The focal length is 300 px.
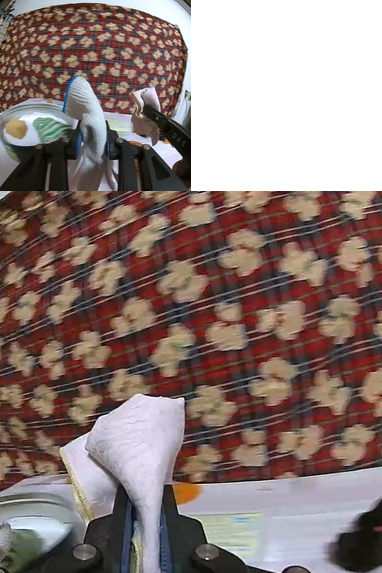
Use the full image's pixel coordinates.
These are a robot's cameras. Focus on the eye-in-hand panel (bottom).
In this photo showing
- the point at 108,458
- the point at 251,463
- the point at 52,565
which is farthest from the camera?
the point at 251,463

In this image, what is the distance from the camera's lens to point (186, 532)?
0.084 m

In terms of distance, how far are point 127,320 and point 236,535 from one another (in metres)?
0.384

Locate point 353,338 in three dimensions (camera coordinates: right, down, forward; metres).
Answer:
(0.262, -0.074, 0.421)

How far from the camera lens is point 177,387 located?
49.5 cm

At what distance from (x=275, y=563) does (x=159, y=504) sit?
252mm

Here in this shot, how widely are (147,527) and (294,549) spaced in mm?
277

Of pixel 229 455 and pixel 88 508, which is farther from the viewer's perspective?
pixel 229 455

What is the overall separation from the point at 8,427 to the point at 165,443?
2.296 feet

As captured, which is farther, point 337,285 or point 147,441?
point 337,285

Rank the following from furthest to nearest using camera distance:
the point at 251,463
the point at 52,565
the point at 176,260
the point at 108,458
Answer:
the point at 251,463
the point at 176,260
the point at 108,458
the point at 52,565

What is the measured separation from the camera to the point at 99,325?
1.671 ft

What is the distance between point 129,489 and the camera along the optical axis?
0.096m

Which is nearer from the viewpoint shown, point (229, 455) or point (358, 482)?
point (358, 482)

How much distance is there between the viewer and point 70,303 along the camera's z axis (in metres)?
0.520

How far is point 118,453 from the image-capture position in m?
0.102

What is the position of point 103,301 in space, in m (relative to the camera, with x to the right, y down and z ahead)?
(-0.151, -0.148, 0.502)

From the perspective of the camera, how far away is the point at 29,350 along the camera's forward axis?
56.0 centimetres

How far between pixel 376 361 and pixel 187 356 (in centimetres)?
31.9

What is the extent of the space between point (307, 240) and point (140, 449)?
45.8 cm

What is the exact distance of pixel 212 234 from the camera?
0.439 meters

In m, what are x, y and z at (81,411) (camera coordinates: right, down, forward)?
(-0.211, 0.056, 0.546)

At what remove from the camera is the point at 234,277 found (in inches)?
17.64
